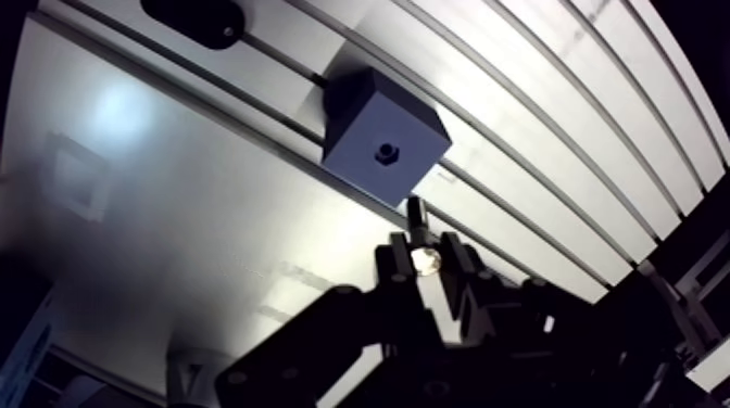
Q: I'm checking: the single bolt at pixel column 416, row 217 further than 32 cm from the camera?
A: nope
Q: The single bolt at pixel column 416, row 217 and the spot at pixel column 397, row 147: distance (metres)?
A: About 0.135 m, straight-line.
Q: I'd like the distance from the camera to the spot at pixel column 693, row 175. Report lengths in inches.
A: Somewhere near 16.1 in.
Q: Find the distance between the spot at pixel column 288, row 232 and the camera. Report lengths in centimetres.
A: About 43.7 cm.
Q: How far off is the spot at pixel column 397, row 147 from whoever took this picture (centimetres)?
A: It's about 31.8 cm away.
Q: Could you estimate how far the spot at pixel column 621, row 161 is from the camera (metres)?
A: It's about 0.397 m away.
